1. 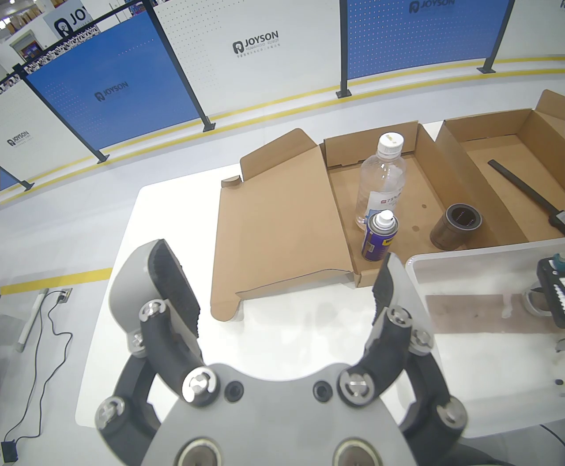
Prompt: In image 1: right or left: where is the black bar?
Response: Right

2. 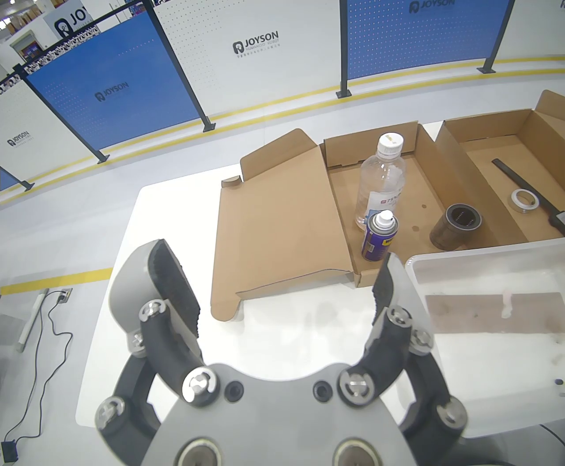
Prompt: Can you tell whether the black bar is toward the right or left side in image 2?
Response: Left

